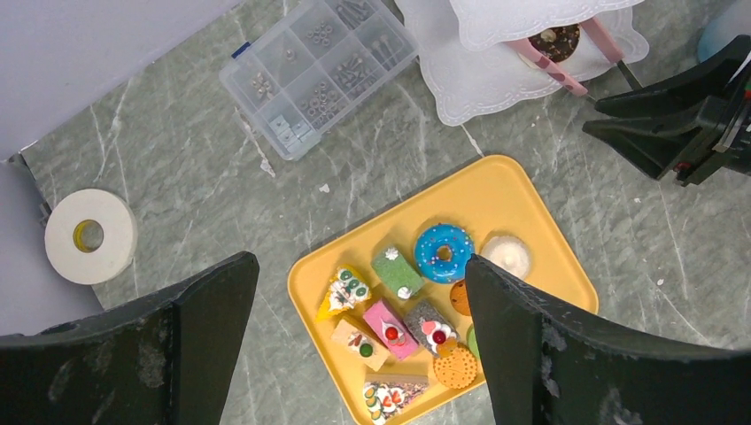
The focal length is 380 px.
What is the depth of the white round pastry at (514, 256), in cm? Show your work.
Actual span ≈ 5.2 cm
Edges: (489, 241), (531, 266)
Apparent span = sqrt((531 - 489)^2 + (266 - 241)^2) = 49 px
Distance = focal length * actual span / apparent span = 380 * 5.2 / 49 = 40.3 cm
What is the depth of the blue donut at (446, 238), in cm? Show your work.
Actual span ≈ 6.4 cm
Edges: (432, 280), (454, 226)
Apparent span = sqrt((454 - 432)^2 + (280 - 226)^2) = 58 px
Distance = focal length * actual span / apparent span = 380 * 6.4 / 58 = 41.9 cm
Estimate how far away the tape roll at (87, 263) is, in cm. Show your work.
Actual span ≈ 12.1 cm
Edges: (91, 189), (91, 284)
Apparent span = 284 - 189 = 95 px
Distance = focal length * actual span / apparent span = 380 * 12.1 / 95 = 48.4 cm
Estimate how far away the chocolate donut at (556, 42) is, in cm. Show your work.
Actual span ≈ 4.7 cm
Edges: (540, 52), (579, 32)
Apparent span = sqrt((579 - 540)^2 + (52 - 32)^2) = 44 px
Distance = focal length * actual span / apparent span = 380 * 4.7 / 44 = 40.6 cm
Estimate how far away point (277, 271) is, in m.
0.467
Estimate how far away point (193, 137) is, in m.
0.488
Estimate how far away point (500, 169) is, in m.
0.448
